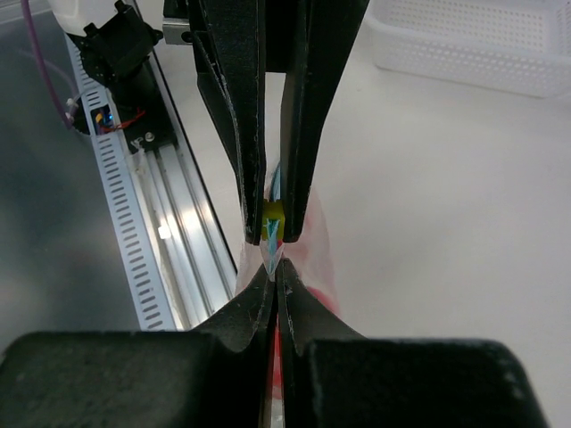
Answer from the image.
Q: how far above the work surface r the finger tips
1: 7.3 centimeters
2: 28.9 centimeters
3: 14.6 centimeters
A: 2
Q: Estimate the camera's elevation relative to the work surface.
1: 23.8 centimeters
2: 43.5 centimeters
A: 2
